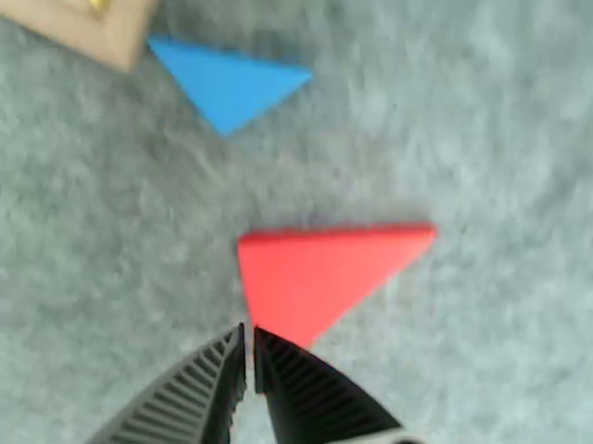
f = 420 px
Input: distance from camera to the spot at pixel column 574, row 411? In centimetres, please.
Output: 20.4 cm
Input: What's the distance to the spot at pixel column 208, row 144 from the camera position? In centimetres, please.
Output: 13.9 cm
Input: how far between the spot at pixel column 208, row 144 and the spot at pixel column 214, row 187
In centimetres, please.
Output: 1.6 cm
